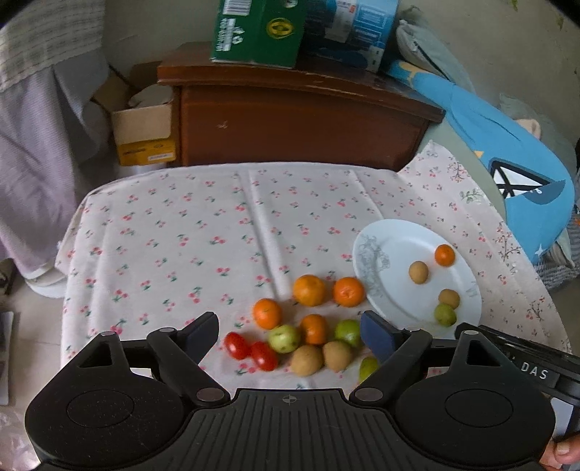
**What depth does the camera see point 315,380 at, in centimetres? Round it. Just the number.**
23

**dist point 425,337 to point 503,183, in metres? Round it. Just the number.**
0.40

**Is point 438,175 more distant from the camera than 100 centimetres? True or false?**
false

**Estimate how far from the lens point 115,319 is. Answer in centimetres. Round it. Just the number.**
22

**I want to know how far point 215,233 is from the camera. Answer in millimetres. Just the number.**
324

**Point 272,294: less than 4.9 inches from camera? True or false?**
false

